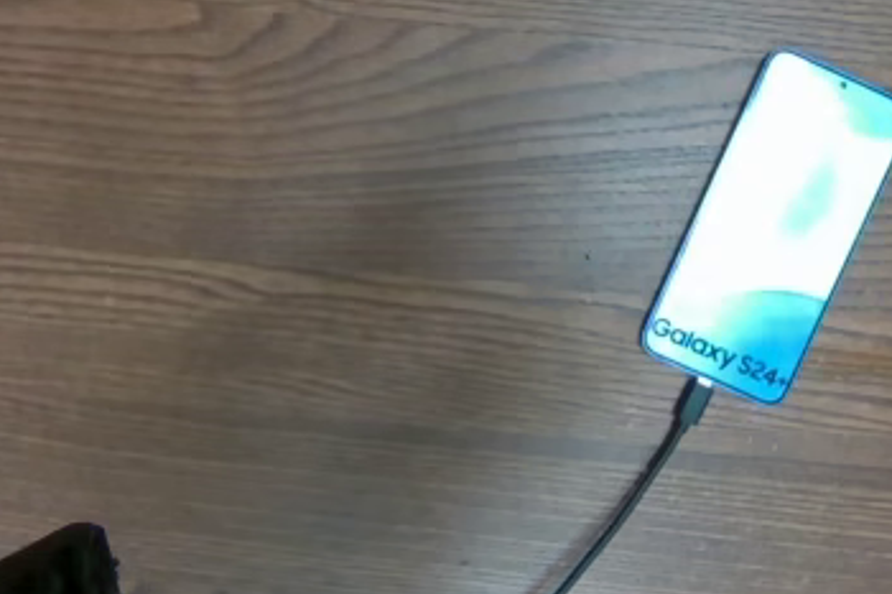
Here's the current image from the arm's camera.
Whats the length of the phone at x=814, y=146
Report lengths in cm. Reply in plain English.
The actual length of the phone at x=814, y=146 is close to 15.7 cm.
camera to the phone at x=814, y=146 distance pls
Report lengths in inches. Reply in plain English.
Measured from the camera, the phone at x=814, y=146 is 15.3 in away.
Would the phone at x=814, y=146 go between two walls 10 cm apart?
yep
